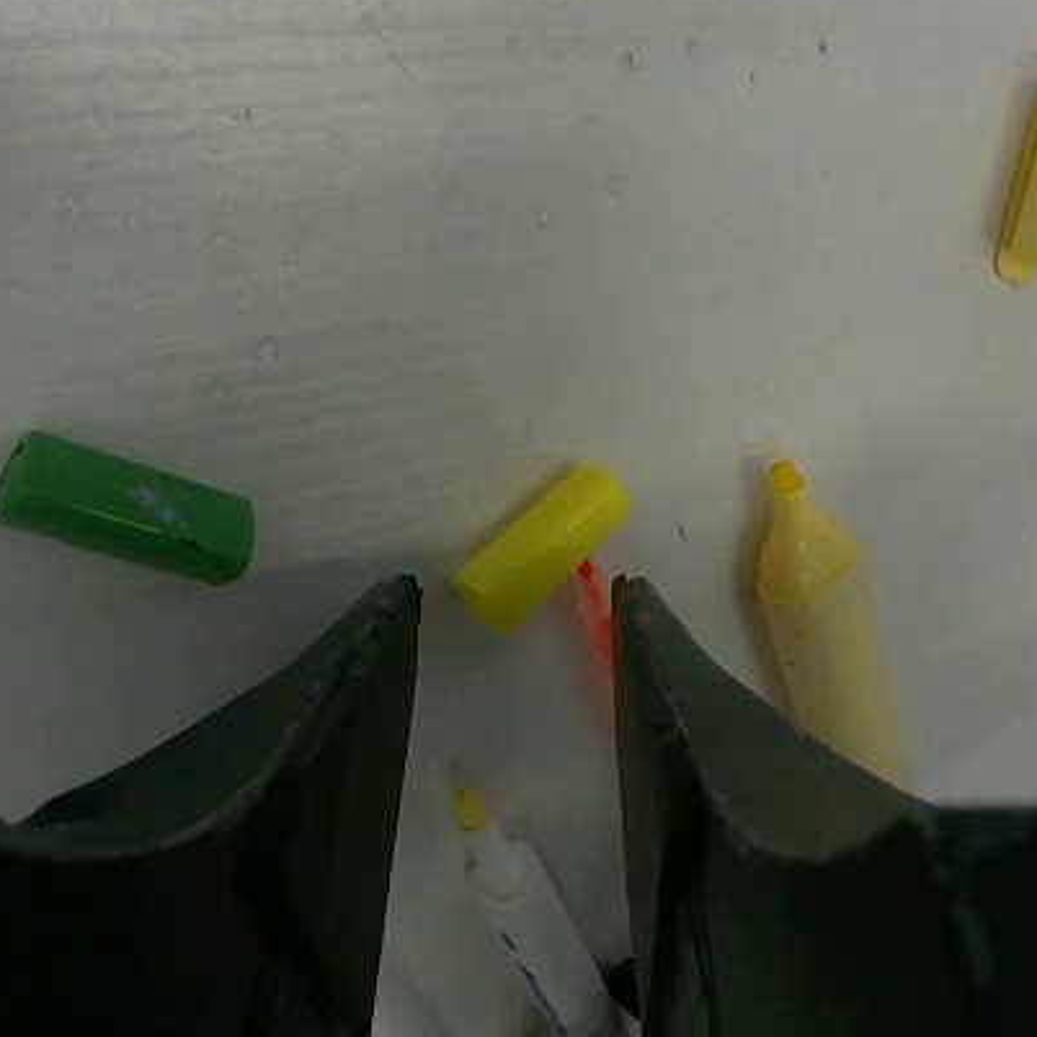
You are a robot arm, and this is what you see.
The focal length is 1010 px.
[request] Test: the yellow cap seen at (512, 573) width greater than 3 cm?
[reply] No
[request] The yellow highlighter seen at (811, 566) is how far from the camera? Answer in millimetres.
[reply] 197 mm
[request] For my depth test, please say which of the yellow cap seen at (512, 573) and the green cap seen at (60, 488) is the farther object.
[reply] The yellow cap
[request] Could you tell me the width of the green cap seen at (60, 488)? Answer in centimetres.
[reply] 1.2 cm
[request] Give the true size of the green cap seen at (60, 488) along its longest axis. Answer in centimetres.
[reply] 3.1 cm
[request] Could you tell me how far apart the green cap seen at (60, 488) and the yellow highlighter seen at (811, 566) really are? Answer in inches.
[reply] 5.2 in
